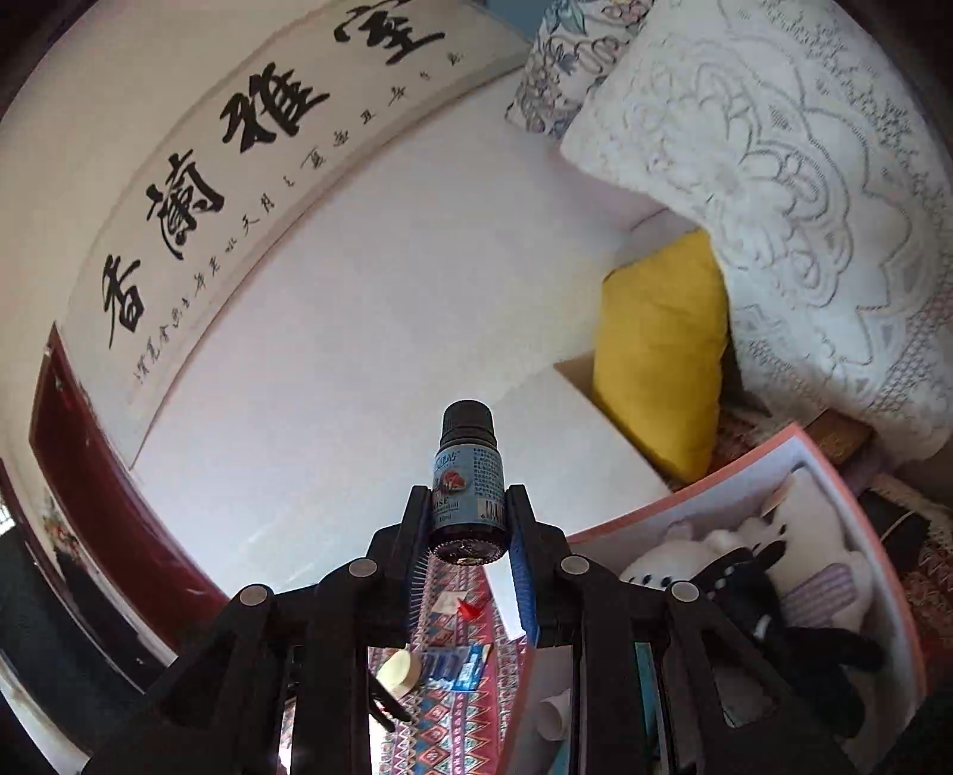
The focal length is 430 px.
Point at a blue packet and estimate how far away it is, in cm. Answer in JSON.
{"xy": [455, 666], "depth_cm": 55.3}
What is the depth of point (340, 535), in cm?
93.2
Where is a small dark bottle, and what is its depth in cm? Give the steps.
Position in the image: (469, 477)
Edge pixels: (432, 481), (504, 485)
Size in pixels = sqrt((504 - 432)**2 + (485 - 481)**2) = 72 px
True size ~ 1.8 cm
Distance = focal length * true size / size in pixels = 430 * 1.8 / 72 = 10.8 cm
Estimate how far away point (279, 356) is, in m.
0.840
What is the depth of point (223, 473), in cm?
90.2
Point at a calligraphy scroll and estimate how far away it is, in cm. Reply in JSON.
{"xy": [237, 179], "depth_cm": 73.2}
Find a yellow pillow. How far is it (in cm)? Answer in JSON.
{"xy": [661, 352], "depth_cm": 58.8}
